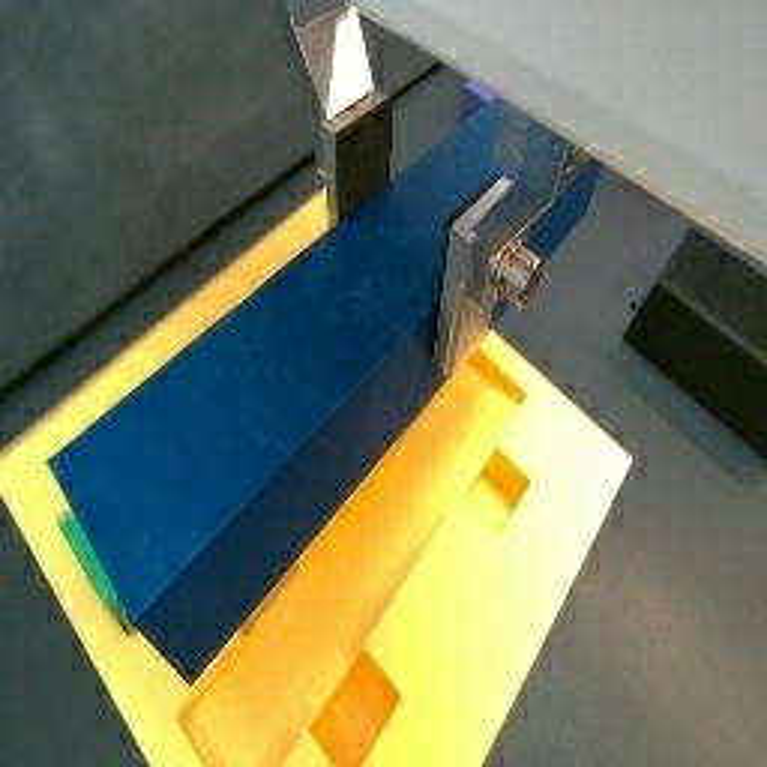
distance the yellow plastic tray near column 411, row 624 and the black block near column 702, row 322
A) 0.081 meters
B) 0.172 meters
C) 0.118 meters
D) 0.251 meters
D)
